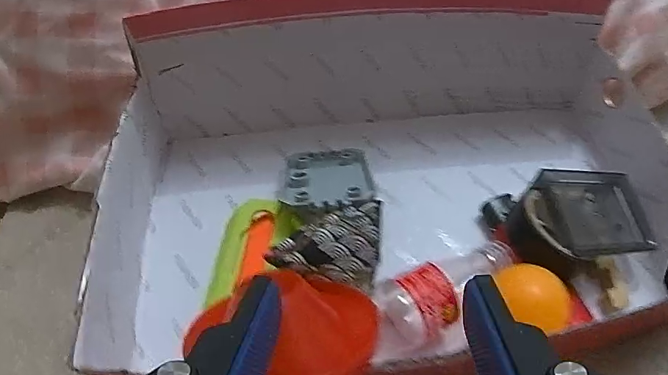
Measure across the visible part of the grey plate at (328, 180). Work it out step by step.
Real size ≈ 4.9 cm
Opposite edges: (279, 189), (369, 168)
Size in the image = √((369 − 279)² + (189 − 168)²) = 92 px
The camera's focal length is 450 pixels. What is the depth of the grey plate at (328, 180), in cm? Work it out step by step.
Depth = focal length × real size / size in the image = 450 × 4.9 / 92 = 24.0 cm
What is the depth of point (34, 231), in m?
0.225
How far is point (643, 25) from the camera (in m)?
0.269
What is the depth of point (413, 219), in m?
0.231
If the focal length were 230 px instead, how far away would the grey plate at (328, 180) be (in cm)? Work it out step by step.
Depth = focal length × real size / size in the image = 230 × 4.9 / 92 = 12.2 cm
